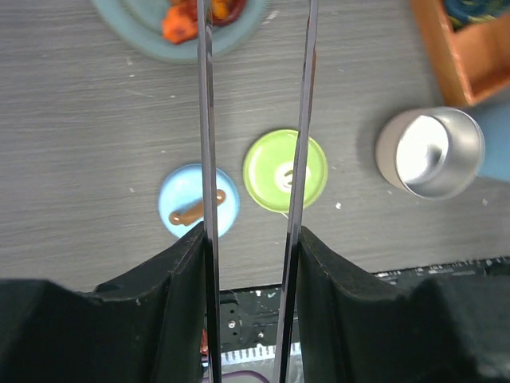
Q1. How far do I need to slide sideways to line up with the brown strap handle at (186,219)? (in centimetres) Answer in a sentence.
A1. Relative to the jaws, the side-to-side position of the brown strap handle at (186,219) is 8.7 centimetres to the left.

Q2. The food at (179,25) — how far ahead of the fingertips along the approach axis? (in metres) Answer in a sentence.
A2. The forward offset of the food at (179,25) from the gripper's fingertips along the approach axis is 0.294 metres.

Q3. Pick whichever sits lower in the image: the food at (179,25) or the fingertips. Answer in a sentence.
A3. The fingertips are lower in the image.

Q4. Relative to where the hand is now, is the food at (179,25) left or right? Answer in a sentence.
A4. To reach the food at (179,25), the hand has to go left.

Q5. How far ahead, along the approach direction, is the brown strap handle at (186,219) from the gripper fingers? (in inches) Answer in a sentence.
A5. In the gripper's forward direction, the gap from the tips to the brown strap handle at (186,219) measures 5.8 inches.

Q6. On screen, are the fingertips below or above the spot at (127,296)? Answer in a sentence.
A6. In the photo, the fingertips are above the spot at (127,296).

